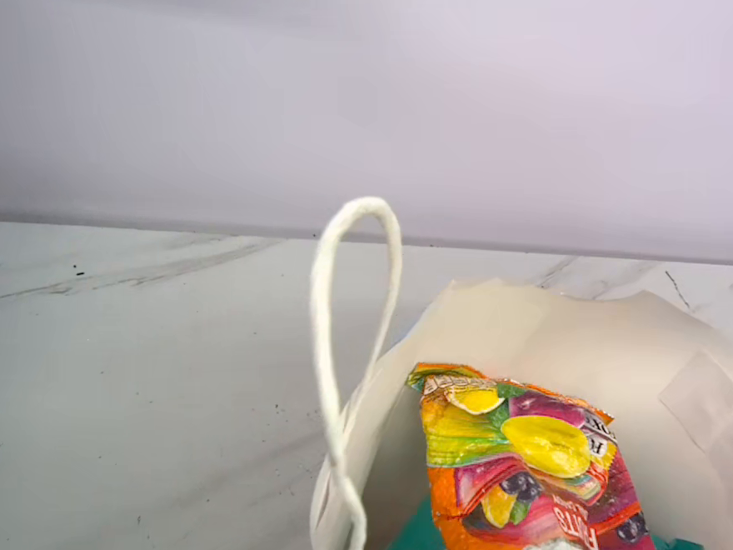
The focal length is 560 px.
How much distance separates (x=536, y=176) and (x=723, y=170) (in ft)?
0.92

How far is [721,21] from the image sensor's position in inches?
23.04

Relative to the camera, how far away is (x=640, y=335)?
273 mm

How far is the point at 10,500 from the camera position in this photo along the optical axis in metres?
0.43

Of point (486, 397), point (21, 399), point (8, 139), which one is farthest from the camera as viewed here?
point (8, 139)

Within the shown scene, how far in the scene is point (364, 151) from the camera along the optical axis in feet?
2.14

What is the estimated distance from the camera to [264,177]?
0.66 metres

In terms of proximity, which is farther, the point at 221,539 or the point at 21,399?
the point at 21,399

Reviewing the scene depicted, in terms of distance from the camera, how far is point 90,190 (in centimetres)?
65.5

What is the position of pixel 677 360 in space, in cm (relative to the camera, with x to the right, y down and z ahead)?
(16.4, 4.2, 26.8)

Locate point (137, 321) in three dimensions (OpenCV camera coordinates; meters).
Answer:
(-0.199, 0.043, 0.560)

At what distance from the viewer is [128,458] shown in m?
0.46

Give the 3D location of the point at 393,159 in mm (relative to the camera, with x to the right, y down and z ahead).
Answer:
(36, -120, 660)

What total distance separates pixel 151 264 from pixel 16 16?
21.0 cm

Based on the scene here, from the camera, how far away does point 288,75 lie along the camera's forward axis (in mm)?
596

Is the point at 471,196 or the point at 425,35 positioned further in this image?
the point at 471,196

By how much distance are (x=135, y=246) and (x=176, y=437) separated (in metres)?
0.23

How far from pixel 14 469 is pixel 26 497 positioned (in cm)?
2.5

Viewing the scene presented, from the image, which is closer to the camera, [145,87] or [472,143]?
[145,87]

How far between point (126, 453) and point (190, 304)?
0.16 metres

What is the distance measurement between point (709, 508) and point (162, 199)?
0.60m

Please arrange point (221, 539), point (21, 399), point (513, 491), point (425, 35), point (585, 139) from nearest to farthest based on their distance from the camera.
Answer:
point (513, 491), point (221, 539), point (21, 399), point (425, 35), point (585, 139)

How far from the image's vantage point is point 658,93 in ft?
2.07
